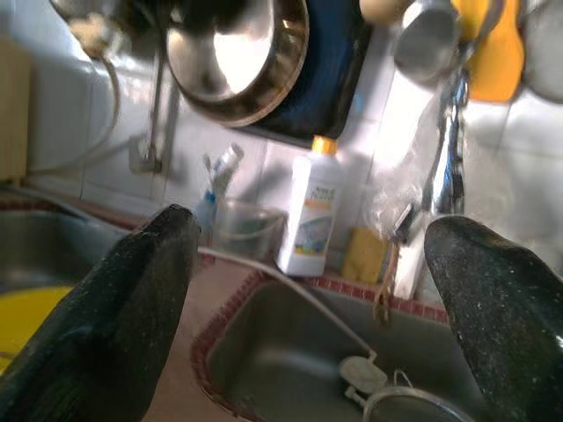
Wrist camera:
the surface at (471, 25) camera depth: 52 cm
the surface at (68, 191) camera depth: 75 cm
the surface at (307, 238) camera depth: 57 cm
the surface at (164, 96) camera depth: 68 cm
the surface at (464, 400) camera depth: 53 cm
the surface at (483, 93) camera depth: 57 cm
